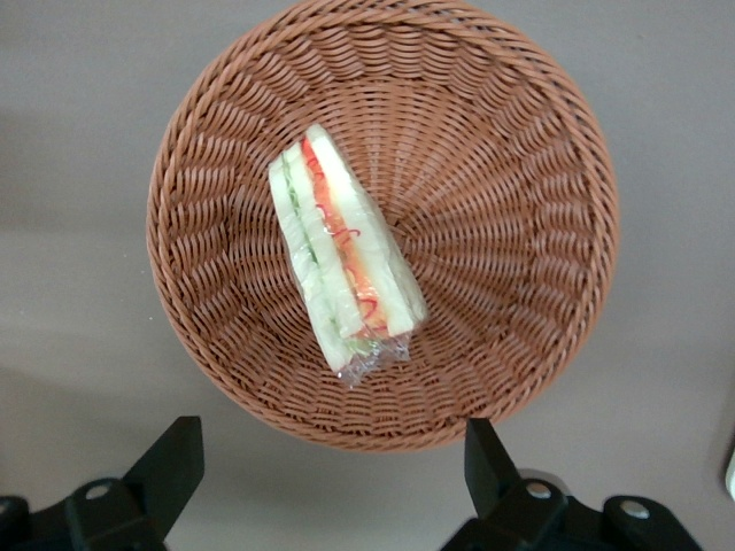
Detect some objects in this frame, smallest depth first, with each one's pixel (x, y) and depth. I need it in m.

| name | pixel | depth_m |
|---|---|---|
| wrapped sandwich | [364, 303] | 0.218 |
| brown wicker basket | [488, 167] | 0.298 |

